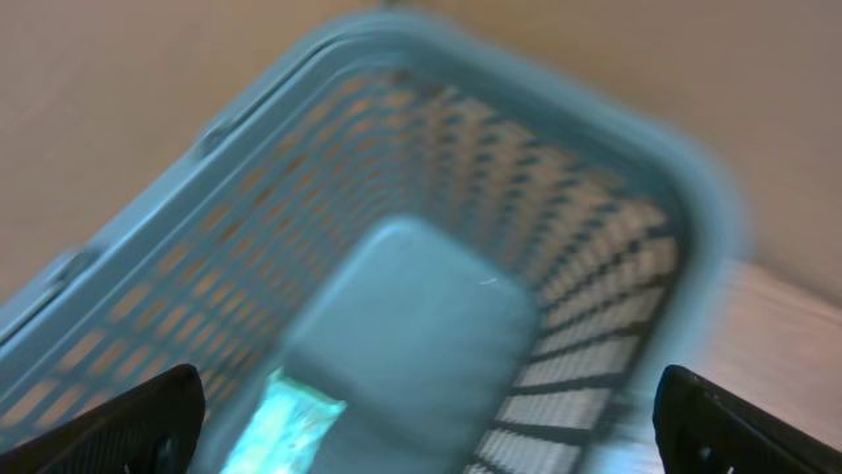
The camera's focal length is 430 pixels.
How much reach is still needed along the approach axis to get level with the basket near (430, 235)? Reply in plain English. Depth-wise, along the approach, the basket lies in front of the fingers by 14.7 in.
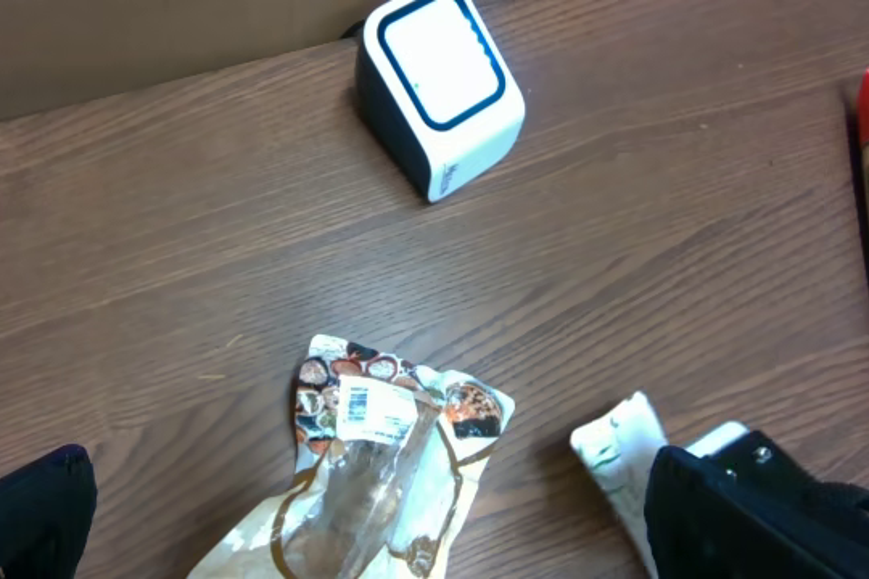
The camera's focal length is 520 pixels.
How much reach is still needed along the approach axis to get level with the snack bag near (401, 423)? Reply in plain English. Depth-wise, along the approach, the snack bag lies in front of the fingers by 7.1 in.
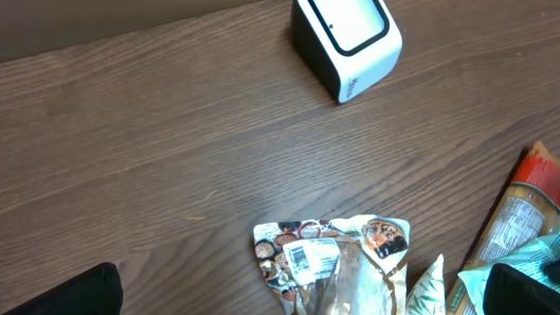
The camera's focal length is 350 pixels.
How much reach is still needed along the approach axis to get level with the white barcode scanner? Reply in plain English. Depth-wise, along the approach, the white barcode scanner lies in front of the fingers by 12.0 in.
